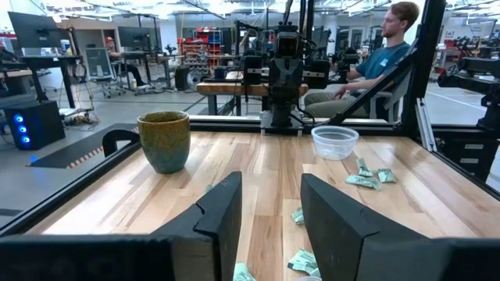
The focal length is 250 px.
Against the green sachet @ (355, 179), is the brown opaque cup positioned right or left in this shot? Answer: Left
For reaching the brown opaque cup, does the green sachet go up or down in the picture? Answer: Up
